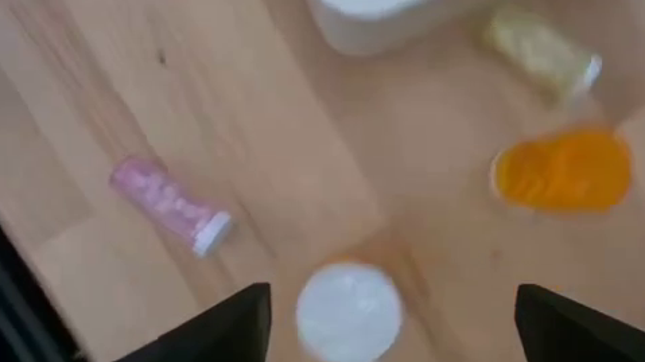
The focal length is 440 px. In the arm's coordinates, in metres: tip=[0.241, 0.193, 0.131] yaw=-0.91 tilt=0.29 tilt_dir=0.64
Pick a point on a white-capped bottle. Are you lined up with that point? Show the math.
White-capped bottle: at (350, 314)
Spot straight below the gripper: (377, 242)
Error right in the picture ≈ -0.014 m
Error up in the picture ≈ -0.025 m
Picture right, in the arm's axes = (cos(yaw), sin(yaw)) = (cos(-0.91), sin(-0.91)) = (0.614, -0.790)
Picture up, in the arm's axes = (-sin(yaw), cos(yaw)) = (0.790, 0.614)
Move = error right · picture right + error up · picture up = -0.014 · (0.614, -0.790) + (-0.025) · (0.790, 0.614) = (-0.028, -0.004) m
Target = tip + move = (0.241, 0.193) + (-0.028, -0.004) = (0.213, 0.189) m
Length of the move = √((-0.028)² + (-0.004)²) = 0.028 m
Lined up (within 0.02 m)? 0.028 ≥ 0.02, so no
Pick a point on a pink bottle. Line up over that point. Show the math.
Pink bottle: at (170, 206)
Spot straight below the gripper: (377, 242)
Error right in the picture ≈ -0.109 m
Error up in the picture ≈ 0.020 m
Picture right, in the arm's axes = (cos(yaw), sin(yaw)) = (cos(-0.91), sin(-0.91)) = (0.614, -0.790)
Picture up, in the arm's axes = (-sin(yaw), cos(yaw)) = (0.790, 0.614)
Move = error right · picture right + error up · picture up = -0.109 · (0.614, -0.790) + 0.020 · (0.790, 0.614) = (-0.051, 0.098) m
Target = tip + move = (0.241, 0.193) + (-0.051, 0.098) = (0.190, 0.291) m
Length of the move = √((-0.051)² + 0.098²) = 0.110 m
Lined up to begin with (within 0.02 m)? 0.110 ≥ 0.02, so no
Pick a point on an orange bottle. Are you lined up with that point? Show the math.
Orange bottle: at (563, 170)
Spot straight below the gripper: (377, 242)
Error right in the picture ≈ 0.082 m
Error up in the picture ≈ 0.039 m
Picture right, in the arm's axes = (cos(yaw), sin(yaw)) = (cos(-0.91), sin(-0.91)) = (0.614, -0.790)
Picture up, in the arm's axes = (-sin(yaw), cos(yaw)) = (0.790, 0.614)
Move = error right · picture right + error up · picture up = 0.082 · (0.614, -0.790) + 0.039 · (0.790, 0.614) = (0.081, -0.041) m
Target = tip + move = (0.241, 0.193) + (0.081, -0.041) = (0.322, 0.152) m
Length of the move = √(0.081² + (-0.041)²) = 0.091 m
Lined up (within 0.02 m)? 0.091 ≥ 0.02, so no
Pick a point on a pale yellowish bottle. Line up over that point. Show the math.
Pale yellowish bottle: at (540, 51)
Spot straight below the gripper: (377, 242)
Error right in the picture ≈ 0.089 m
Error up in the picture ≈ 0.107 m
Picture right, in the arm's axes = (cos(yaw), sin(yaw)) = (cos(-0.91), sin(-0.91)) = (0.614, -0.790)
Picture up, in the arm's axes = (-sin(yaw), cos(yaw)) = (0.790, 0.614)
Move = error right · picture right + error up · picture up = 0.089 · (0.614, -0.790) + 0.107 · (0.790, 0.614) = (0.139, -0.005) m
Target = tip + move = (0.241, 0.193) + (0.139, -0.005) = (0.380, 0.188) m
Length of the move = √(0.139² + (-0.005)²) = 0.139 m
Lined up to begin with (within 0.02 m)? 0.139 ≥ 0.02, so no
